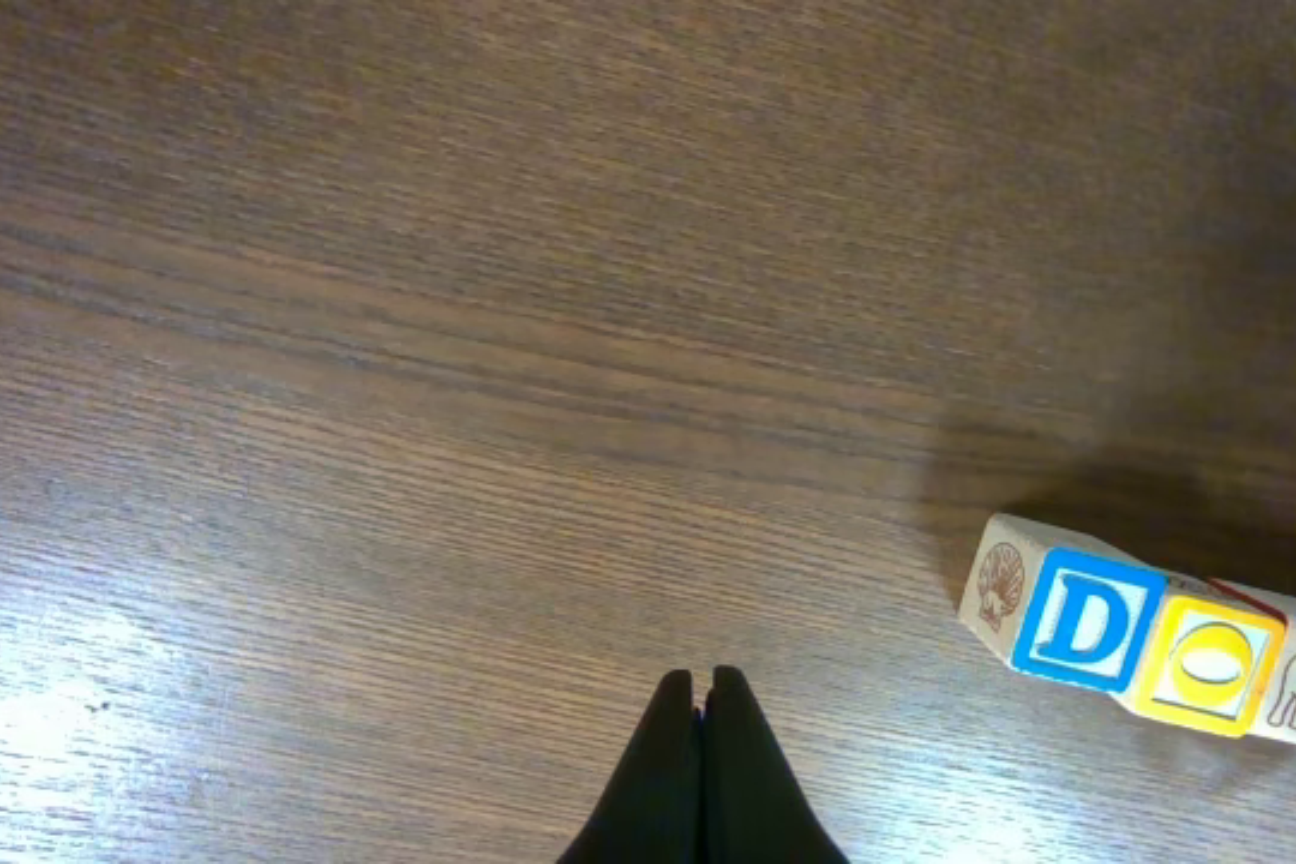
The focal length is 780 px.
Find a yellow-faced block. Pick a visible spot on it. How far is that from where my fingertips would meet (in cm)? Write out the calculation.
Where the fingertips would meet: at (701, 709), depth ~ 9.5 cm
Yellow-faced block: at (1206, 663), depth ~ 17.7 cm
Ahead = object depth - fingertip depth = 17.7 - 9.5 = 8.2 cm
Right of the fingertips ~ 11.5 cm
Down from the fingertips ~ 1.9 cm
Distance = sqrt(ahead**2 + right**2 + down**2) = sqrt(8.2**2 + 11.5**2 + 1.9**2) = 14.3 cm
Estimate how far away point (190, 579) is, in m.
0.19
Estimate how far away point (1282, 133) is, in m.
0.19
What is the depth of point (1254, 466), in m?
0.20
